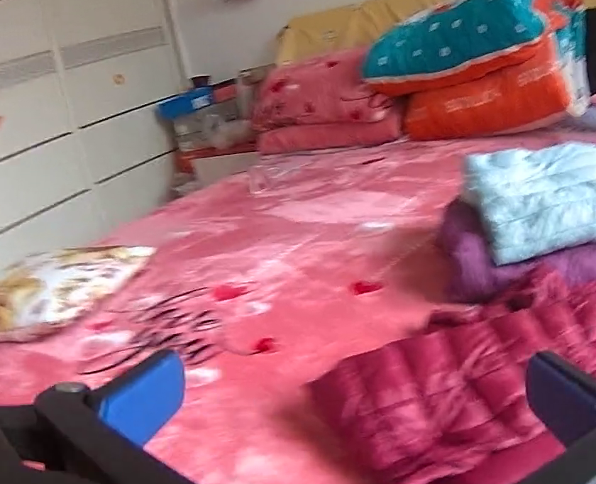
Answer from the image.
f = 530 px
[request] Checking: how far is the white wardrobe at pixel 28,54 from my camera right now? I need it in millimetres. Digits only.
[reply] 2171
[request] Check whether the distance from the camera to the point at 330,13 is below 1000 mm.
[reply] nope
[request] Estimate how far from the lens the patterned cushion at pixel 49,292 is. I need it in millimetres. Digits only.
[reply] 864
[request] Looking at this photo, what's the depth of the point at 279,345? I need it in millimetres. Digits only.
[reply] 694
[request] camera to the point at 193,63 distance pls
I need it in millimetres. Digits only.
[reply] 2822
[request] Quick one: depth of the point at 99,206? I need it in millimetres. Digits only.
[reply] 2513
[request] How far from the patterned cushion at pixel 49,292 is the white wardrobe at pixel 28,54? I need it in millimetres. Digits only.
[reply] 1826
